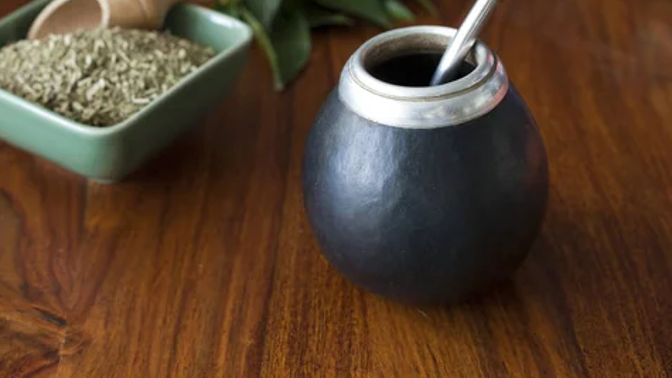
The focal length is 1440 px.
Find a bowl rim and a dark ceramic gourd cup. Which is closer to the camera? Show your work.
Bowl rim: at (64, 119), depth: about 57.8 cm
Dark ceramic gourd cup: at (425, 170), depth: about 50.6 cm
Compare the depths: 50.6 < 57.8
Closer to the camera: dark ceramic gourd cup
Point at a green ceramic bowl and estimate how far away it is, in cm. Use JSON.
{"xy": [88, 139], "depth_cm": 57.5}
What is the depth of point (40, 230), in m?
0.593
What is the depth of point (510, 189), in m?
0.514
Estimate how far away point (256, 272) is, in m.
0.569
